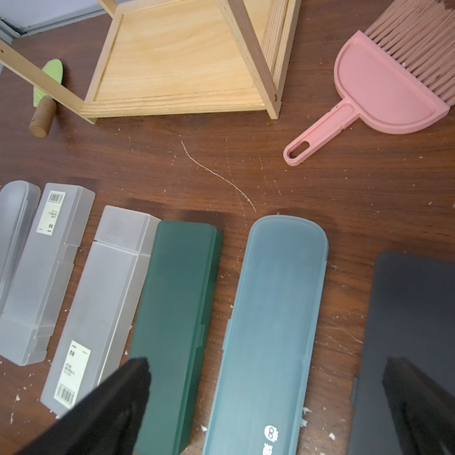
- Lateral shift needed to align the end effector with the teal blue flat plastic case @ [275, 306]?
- Right: 17 mm.
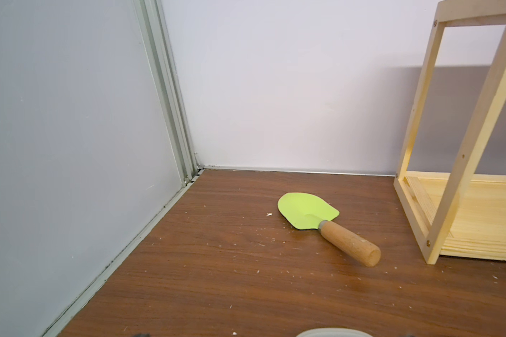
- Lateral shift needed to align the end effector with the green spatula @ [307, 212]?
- Right: 47 mm.
